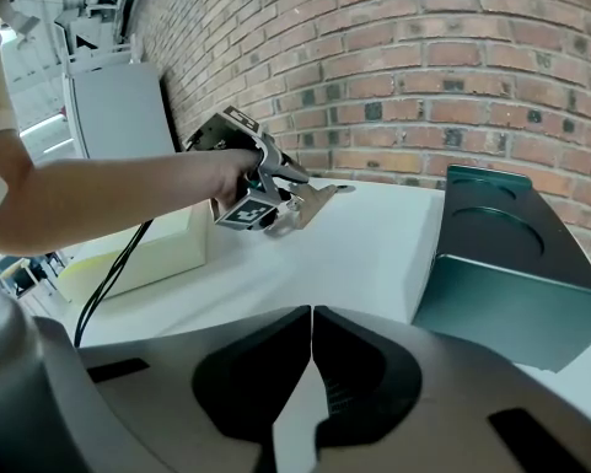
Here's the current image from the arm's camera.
Prompt: What's the distance to point x=193, y=93 from the camera position, in cm?
Response: 71.7

Prompt: Need to know if the clip at pixel x=318, y=195 is further from the camera than point x=182, y=121. Reply YES or NO.
Response: NO

Prompt: What is the depth value of point x=452, y=326, in cm?
Response: 9.9

Prompt: What's the range from the camera to point x=295, y=289, in cm?
Response: 19.9

Prompt: Estimate the true distance between point x=452, y=326 and the clip at pixel x=318, y=195. I need it in cm.
Response: 31.4

Prompt: Tell me which of point x=211, y=145 and point x=478, y=251 sits nearer to the lens.
Response: point x=478, y=251

Prompt: How far from point x=178, y=225 is point x=295, y=289, in cm?
Response: 18.8

